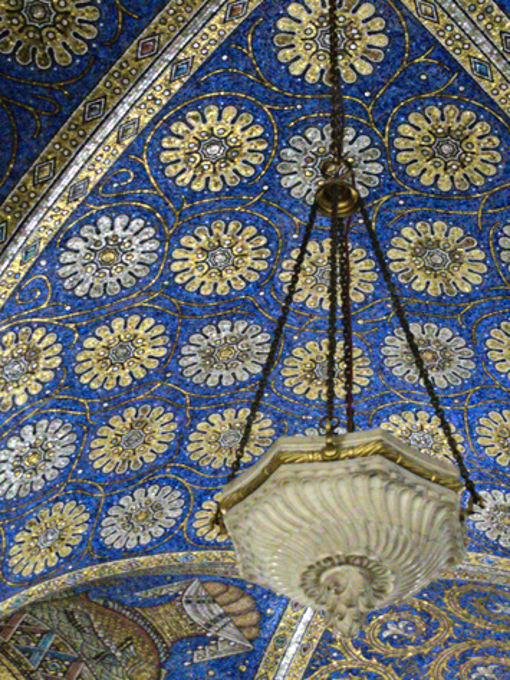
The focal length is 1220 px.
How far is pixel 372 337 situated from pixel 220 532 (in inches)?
58.2

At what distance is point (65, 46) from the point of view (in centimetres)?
529

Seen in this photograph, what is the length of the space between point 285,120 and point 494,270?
51.5 inches

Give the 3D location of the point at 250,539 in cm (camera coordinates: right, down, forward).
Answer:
(-1, 72, 443)

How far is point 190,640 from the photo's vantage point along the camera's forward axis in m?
7.83

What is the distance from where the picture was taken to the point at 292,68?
5.50 meters

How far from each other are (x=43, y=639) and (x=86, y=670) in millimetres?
378

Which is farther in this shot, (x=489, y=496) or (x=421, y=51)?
(x=489, y=496)

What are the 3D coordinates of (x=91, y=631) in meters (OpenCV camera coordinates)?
(-1.01, 1.81, 7.77)

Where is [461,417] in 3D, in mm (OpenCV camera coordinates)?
(1136, 426, 6649)

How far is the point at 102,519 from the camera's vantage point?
6880mm

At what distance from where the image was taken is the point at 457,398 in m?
6.60

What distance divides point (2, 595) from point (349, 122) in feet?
10.3

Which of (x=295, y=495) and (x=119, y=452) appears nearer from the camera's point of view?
(x=295, y=495)

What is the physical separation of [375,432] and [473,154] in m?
1.93

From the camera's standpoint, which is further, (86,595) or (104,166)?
(86,595)

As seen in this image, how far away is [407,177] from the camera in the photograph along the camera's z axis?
5.81 meters

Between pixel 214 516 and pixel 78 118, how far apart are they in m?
1.95

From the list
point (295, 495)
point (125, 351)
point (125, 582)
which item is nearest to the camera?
point (295, 495)

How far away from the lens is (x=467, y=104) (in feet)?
18.1

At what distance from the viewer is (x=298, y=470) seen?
13.8 ft

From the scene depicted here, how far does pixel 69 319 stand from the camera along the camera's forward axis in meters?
6.06

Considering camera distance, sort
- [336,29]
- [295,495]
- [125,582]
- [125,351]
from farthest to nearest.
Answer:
[125,582]
[125,351]
[336,29]
[295,495]
